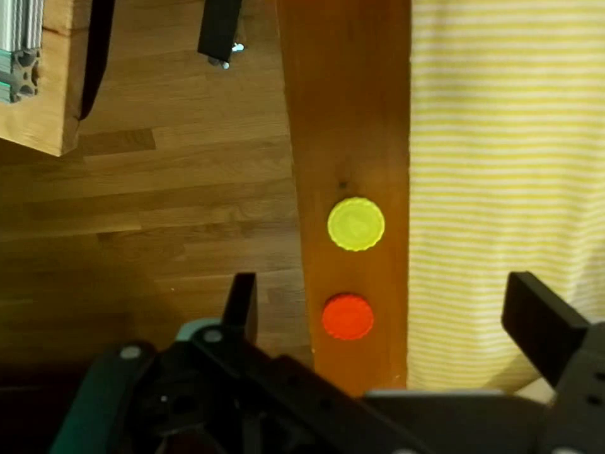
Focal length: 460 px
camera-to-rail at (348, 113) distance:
9.5 inches
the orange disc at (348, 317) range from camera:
11.5 inches
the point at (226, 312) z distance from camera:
5.1 inches
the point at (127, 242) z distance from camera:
52.7 inches
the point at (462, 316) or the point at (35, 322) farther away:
The point at (35, 322)
